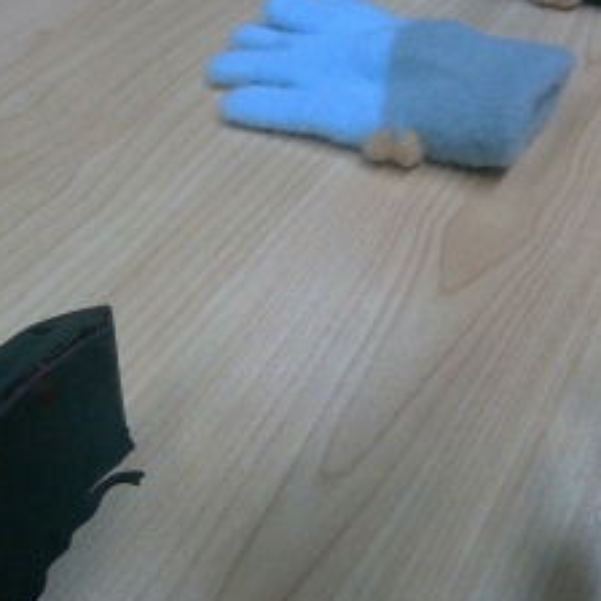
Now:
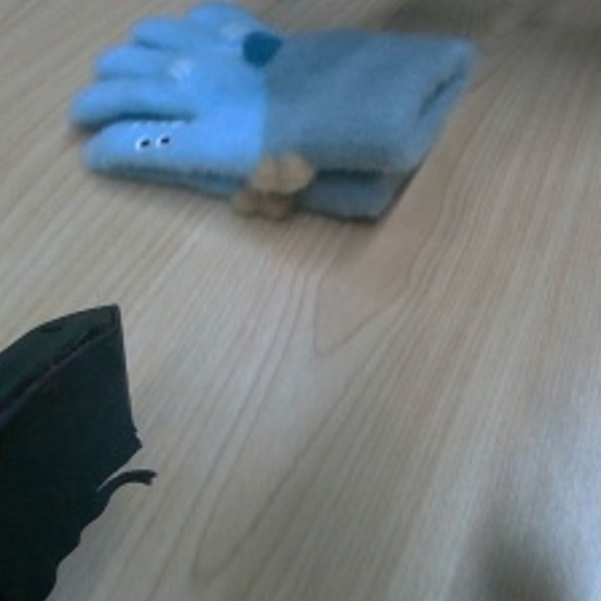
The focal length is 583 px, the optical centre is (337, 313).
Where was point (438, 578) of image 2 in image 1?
[564, 500]
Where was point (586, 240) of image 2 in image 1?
out of view
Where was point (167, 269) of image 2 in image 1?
[299, 206]
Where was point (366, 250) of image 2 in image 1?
[493, 199]
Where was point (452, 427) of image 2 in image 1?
[578, 366]
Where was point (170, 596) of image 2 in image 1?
[301, 488]
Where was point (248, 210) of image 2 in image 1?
[376, 159]
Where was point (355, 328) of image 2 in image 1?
[481, 270]
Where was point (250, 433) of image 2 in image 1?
[378, 354]
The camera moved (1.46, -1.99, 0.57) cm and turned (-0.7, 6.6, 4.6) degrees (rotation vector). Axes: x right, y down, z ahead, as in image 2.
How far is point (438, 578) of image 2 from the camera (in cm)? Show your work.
Match in image 1: (564, 500)
Lens distortion: small
With the camera's turn undone = (564, 500) rotated by (0.7, -6.6, -4.6) degrees = (502, 470)
Shift in y = 470 - 578 = -108 px
Pixels from centre = 470 - 313 = 157 px
Depth = (focal length * move down - pixels from centre * move ahead) / shift = (583 * (-1.99) - 157 * 0.57) / (-108) = (-1160.17 - 89.49) / (-108) = -1249.66 / (-108) = 11.6 cm
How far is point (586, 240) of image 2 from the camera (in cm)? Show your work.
Match in image 1: out of view, so can't triangulate
Depth by eye: about 17.2 cm
